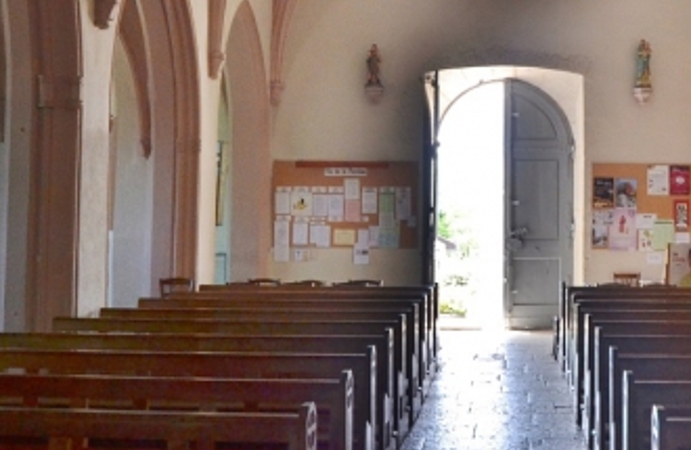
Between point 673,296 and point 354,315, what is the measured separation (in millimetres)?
2747

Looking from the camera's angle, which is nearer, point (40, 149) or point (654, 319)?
point (654, 319)

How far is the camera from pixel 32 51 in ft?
31.9

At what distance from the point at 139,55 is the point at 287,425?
11.7 metres

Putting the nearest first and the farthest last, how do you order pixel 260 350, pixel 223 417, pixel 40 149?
pixel 223 417, pixel 260 350, pixel 40 149

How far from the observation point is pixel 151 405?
18.7ft

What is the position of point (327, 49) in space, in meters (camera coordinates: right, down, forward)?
(-0.24, -2.35, 17.61)

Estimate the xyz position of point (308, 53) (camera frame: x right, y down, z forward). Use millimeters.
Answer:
(-487, -2292, 17644)

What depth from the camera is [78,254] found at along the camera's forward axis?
10.0m

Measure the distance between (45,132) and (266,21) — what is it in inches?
295

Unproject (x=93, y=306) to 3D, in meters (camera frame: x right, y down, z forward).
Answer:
(-1.95, 0.63, 10.61)

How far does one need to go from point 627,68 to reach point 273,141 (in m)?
4.79

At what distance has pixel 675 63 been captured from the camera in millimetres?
17005

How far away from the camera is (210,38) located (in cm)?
1406

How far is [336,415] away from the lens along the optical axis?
5.43m

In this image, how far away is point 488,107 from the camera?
24.7m

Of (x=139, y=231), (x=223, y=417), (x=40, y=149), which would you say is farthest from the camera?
(x=139, y=231)

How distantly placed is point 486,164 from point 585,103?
8.07 m

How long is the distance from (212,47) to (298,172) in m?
3.82

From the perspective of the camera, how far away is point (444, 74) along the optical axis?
17.9m

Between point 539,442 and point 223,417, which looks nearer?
point 223,417

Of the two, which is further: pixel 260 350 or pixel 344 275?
pixel 344 275

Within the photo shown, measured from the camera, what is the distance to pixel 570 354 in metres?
11.4
